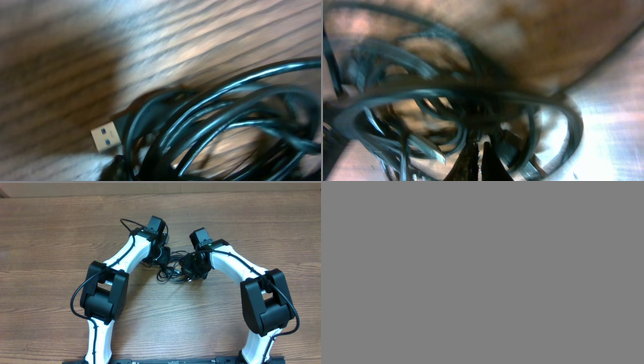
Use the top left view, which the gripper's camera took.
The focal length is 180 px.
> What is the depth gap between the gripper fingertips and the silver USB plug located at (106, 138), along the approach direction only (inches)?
0.3 in
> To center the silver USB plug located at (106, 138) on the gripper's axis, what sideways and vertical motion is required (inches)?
left 0.7 in and up 0.4 in
